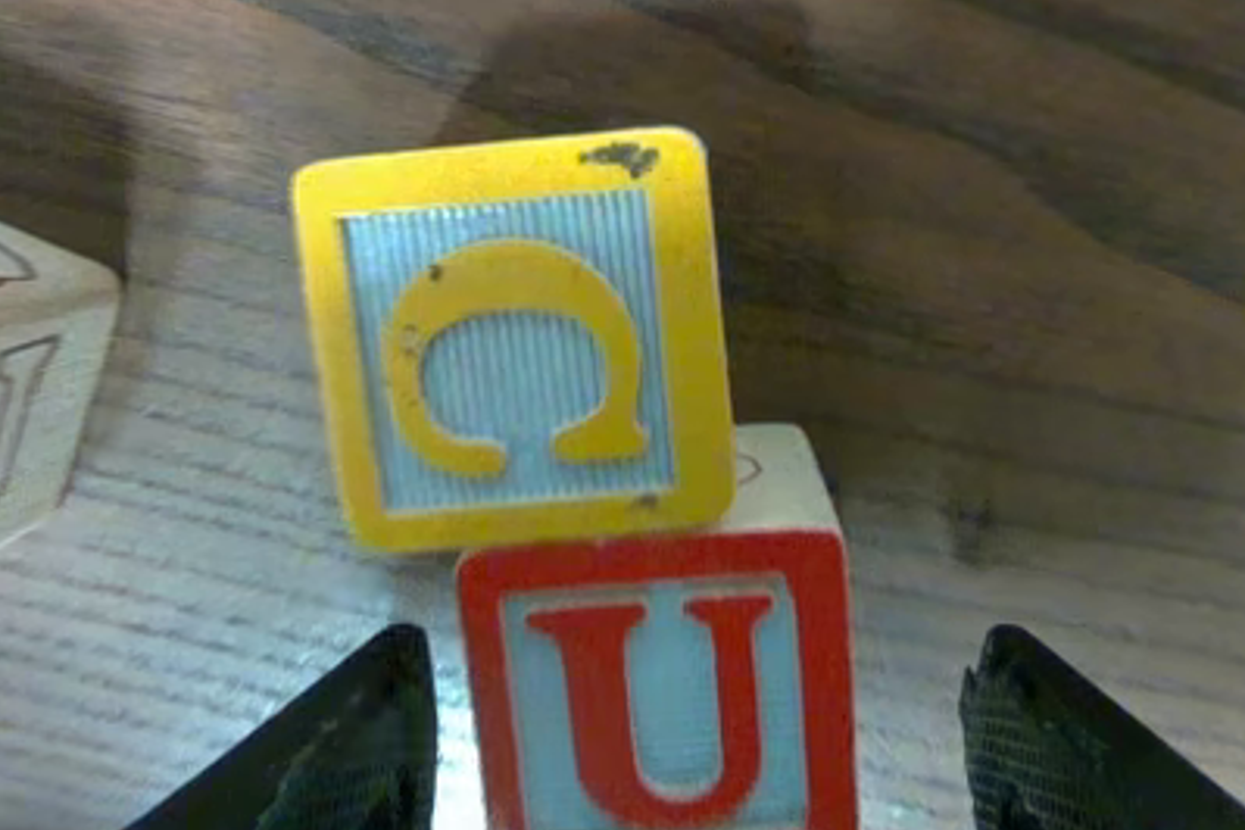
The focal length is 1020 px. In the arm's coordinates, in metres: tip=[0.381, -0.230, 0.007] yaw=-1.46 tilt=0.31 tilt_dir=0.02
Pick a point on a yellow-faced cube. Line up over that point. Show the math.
Yellow-faced cube: at (519, 335)
Spot straight below the gripper: (684, 688)
Error right in the image: about -0.012 m
Error up in the image: about 0.036 m
Image right, in the arm's axes = (cos(yaw), sin(yaw)) = (cos(-1.46), sin(-1.46)) = (0.111, -0.994)
Image up, in the arm's axes = (-sin(yaw), cos(yaw)) = (0.994, 0.111)
Move = error right * image right + error up * image up = -0.012 * (0.111, -0.994) + 0.036 * (0.994, 0.111) = (0.034, 0.016) m
New position = tip + move = (0.381, -0.230) + (0.034, 0.016) = (0.415, -0.214) m
Distance to move = sqrt(0.034^2 + 0.016^2) = 0.038 m
Lined up before the move (within 0.02 m)? 0.038 >= 0.02, so no
